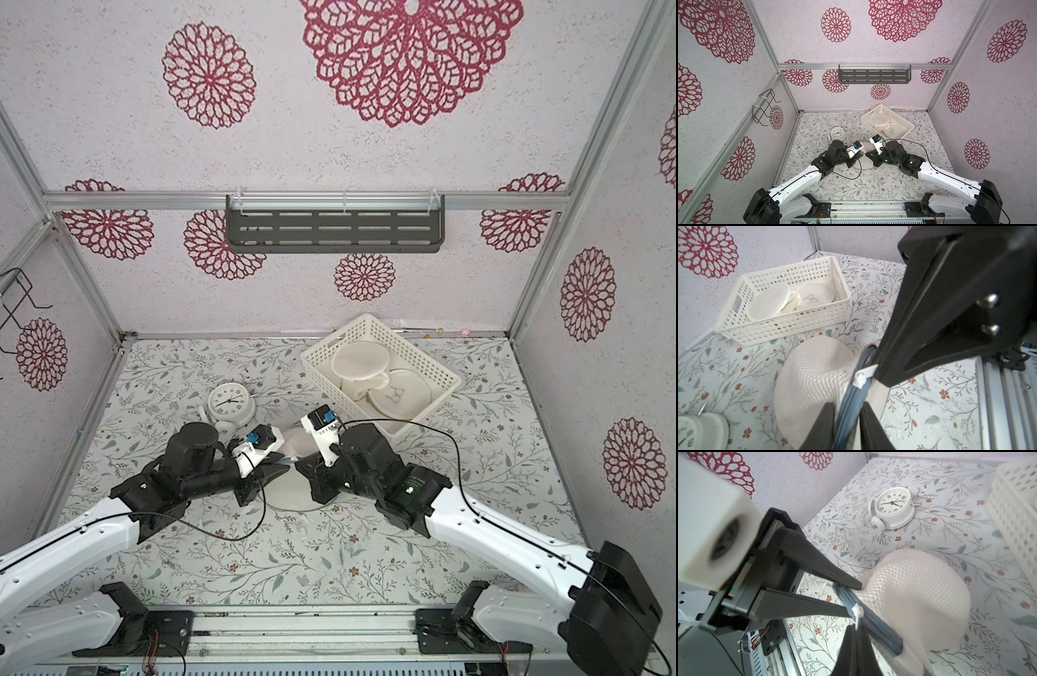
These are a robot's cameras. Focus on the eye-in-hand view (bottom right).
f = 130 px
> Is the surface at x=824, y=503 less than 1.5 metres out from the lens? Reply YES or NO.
YES.
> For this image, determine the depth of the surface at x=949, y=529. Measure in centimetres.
31.3 centimetres or so.
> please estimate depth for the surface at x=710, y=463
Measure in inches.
Looks like 15.0 inches.
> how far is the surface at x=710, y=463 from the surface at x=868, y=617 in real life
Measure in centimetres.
They're about 62.5 centimetres apart.
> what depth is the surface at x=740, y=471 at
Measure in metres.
Estimated at 0.429 metres.
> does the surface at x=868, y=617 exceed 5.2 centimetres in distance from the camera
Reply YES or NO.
YES.
